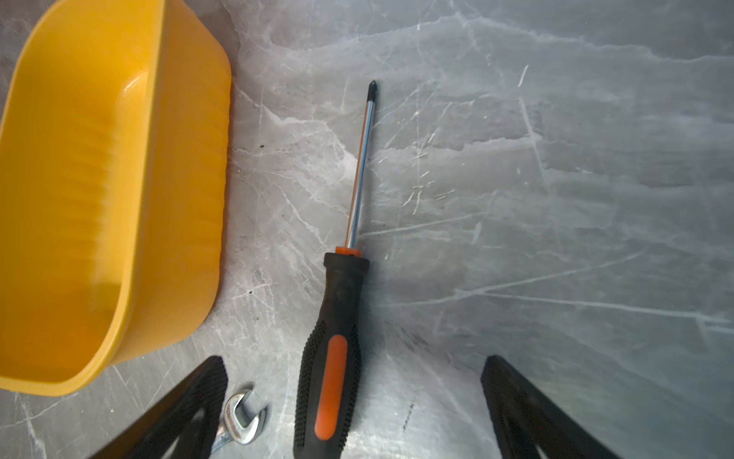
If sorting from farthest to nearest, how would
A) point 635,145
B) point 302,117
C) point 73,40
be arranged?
1. point 73,40
2. point 302,117
3. point 635,145

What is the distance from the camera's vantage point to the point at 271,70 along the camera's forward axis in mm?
200

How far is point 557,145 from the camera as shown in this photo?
12.8 cm

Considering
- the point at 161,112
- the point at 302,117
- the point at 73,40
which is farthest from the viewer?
the point at 73,40

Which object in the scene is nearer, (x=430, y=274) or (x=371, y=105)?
(x=430, y=274)

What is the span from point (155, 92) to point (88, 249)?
0.564 feet

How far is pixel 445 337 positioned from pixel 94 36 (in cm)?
33.6

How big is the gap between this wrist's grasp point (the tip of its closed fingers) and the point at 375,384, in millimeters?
56

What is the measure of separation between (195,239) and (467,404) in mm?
172

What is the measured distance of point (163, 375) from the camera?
0.612ft

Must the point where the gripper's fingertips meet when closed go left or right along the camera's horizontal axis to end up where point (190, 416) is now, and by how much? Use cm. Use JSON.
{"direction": "left", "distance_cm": 4.7}

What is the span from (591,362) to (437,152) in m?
0.12

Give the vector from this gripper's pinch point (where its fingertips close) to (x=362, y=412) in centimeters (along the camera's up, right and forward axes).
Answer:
(-4.5, 0.2, 4.5)

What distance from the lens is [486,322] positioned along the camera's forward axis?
0.414ft

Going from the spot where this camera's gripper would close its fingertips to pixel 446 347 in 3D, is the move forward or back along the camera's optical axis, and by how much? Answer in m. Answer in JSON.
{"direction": "forward", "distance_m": 0.036}

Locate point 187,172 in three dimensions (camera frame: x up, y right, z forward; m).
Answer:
(0.028, -0.103, 0.154)

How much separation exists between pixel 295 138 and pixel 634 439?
8.73 inches

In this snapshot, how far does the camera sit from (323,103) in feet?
0.59

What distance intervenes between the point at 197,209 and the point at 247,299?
6.3 cm

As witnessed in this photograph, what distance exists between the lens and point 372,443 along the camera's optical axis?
0.14 m

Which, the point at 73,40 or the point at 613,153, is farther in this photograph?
the point at 73,40

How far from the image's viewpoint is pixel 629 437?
104 millimetres

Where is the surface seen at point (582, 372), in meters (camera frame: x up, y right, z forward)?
(-0.061, 0.097, 0.112)

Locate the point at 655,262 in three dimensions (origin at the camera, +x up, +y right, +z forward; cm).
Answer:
(-1.6, 12.6, 11.0)

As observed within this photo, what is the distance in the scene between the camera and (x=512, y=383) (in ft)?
0.27

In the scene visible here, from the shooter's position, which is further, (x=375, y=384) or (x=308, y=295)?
(x=308, y=295)

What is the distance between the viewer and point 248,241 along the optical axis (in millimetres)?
180
